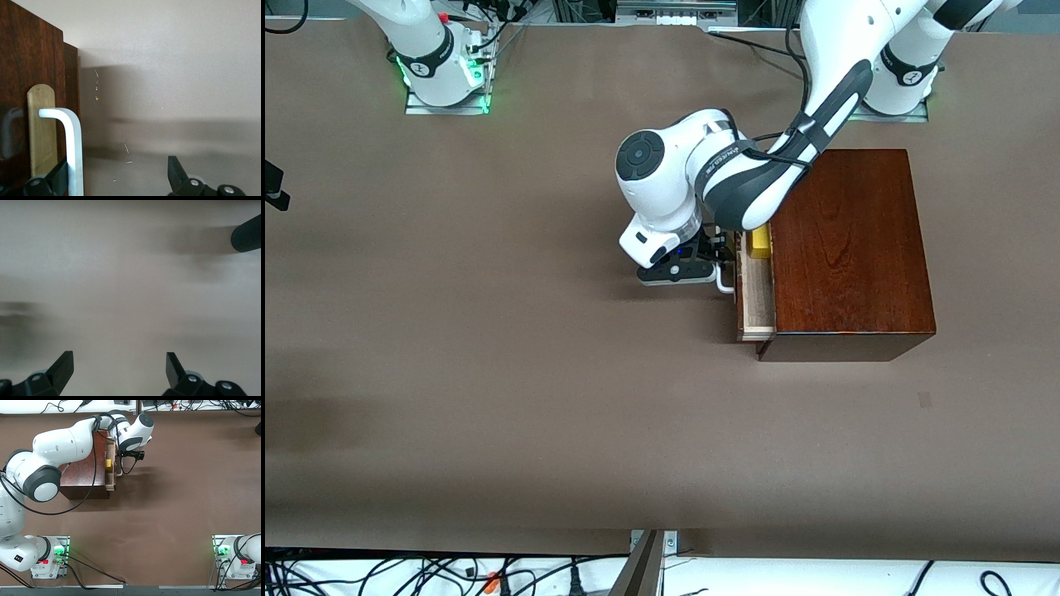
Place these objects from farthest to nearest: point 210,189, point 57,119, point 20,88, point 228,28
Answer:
point 228,28, point 57,119, point 20,88, point 210,189

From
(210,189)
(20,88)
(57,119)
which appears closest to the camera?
(210,189)

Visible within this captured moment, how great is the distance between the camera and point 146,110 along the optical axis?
26.5 centimetres

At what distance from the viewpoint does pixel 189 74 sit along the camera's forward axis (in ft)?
0.80

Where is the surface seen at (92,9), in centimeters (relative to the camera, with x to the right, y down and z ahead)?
(-7.1, -16.0, 27.8)

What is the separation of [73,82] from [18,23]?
14.3 centimetres

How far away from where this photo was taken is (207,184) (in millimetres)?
248

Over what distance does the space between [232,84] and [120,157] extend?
0.703ft

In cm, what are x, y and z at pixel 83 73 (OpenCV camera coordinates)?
(-9.0, -4.9, 29.0)

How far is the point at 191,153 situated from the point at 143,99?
0.12 meters

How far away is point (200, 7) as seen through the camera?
0.767 ft

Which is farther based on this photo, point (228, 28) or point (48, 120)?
point (228, 28)

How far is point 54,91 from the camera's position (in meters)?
0.17

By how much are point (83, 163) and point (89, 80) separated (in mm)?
158

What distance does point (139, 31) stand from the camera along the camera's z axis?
0.26 meters

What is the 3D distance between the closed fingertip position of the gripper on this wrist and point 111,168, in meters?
0.14

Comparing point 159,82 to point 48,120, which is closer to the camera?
point 48,120

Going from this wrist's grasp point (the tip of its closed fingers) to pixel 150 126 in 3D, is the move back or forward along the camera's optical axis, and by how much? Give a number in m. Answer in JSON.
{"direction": "forward", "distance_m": 0.101}

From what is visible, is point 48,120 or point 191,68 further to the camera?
point 191,68

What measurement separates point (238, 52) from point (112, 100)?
0.21m

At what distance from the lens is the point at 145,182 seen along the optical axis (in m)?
0.27

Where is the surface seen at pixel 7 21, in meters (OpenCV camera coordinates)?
(-0.099, -0.062, 0.125)

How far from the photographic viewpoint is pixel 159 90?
25.8 centimetres

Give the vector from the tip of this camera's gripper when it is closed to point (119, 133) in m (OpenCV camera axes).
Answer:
(-0.010, -0.002, 0.115)

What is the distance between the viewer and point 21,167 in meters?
0.13

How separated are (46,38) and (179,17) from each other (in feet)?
0.63

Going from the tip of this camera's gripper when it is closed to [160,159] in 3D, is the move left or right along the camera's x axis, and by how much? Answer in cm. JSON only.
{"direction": "right", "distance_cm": 5.9}
